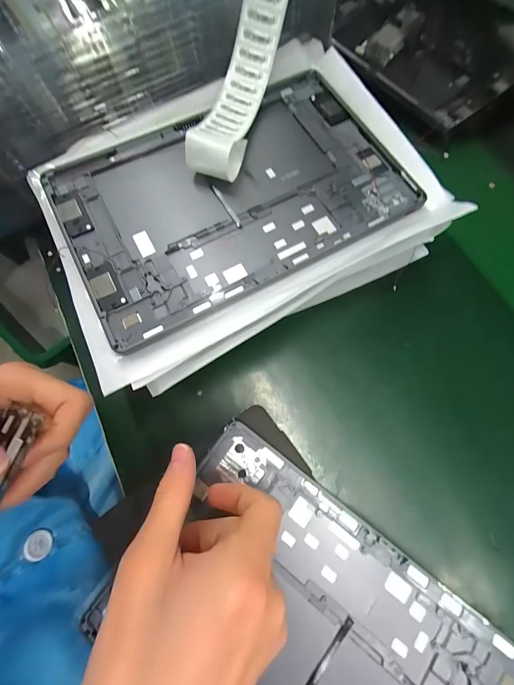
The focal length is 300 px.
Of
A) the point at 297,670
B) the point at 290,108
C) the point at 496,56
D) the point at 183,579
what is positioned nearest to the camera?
the point at 183,579

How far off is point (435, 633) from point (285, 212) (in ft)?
1.021

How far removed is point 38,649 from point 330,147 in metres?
0.420

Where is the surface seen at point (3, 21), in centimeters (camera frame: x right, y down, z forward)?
(-19.7, -25.0, 23.3)

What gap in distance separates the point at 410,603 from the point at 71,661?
22.9cm

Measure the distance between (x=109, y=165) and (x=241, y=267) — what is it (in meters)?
0.145

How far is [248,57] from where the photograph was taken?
0.249 meters

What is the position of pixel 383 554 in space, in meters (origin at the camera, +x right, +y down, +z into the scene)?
(0.089, 0.149, 0.210)

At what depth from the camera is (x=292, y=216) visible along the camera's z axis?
0.767 ft

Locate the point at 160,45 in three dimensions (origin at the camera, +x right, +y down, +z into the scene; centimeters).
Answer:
(-7.5, -23.2, 23.3)

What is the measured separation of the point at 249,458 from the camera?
0.768ft

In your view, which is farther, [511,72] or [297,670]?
[511,72]

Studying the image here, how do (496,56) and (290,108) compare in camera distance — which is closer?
(290,108)

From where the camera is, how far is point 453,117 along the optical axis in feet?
1.151

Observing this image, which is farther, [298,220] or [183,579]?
[298,220]

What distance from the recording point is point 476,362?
0.931 ft

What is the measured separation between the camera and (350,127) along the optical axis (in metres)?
0.256

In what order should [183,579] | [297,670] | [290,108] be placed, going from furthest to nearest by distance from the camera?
[290,108] > [297,670] > [183,579]

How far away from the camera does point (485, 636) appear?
195 mm

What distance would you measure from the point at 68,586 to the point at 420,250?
16.59 inches

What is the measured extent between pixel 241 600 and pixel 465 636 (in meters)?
0.179

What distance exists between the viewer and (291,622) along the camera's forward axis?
0.200 meters

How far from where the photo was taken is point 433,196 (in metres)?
0.235
